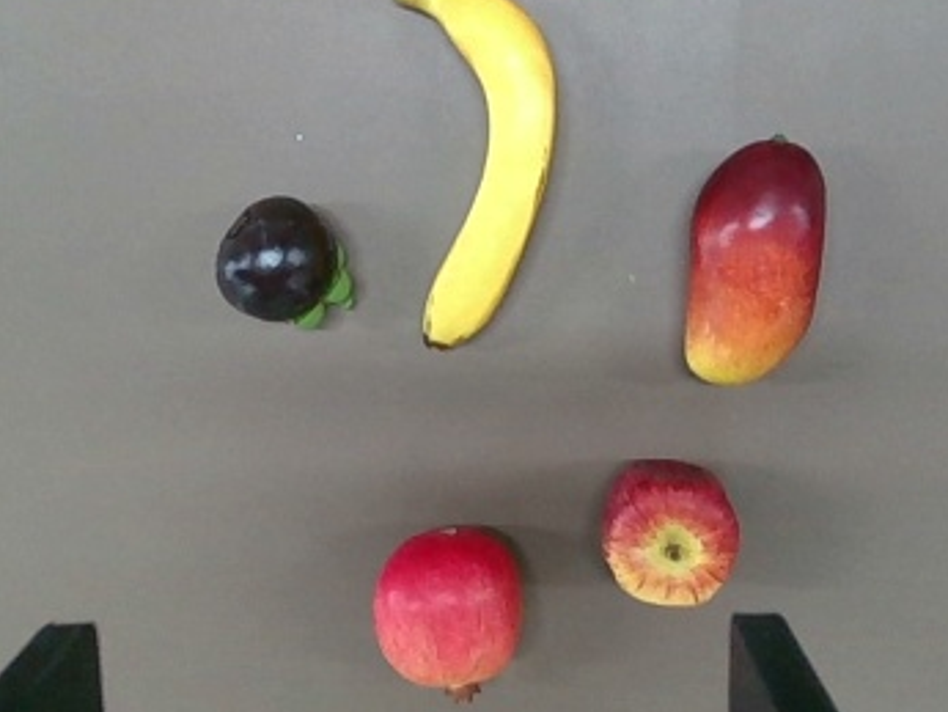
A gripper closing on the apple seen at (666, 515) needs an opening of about 6.3 cm.
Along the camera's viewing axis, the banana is 51.5 cm out.
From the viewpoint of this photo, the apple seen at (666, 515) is 50.0 cm away.
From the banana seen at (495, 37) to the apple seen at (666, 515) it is 24.1 cm.
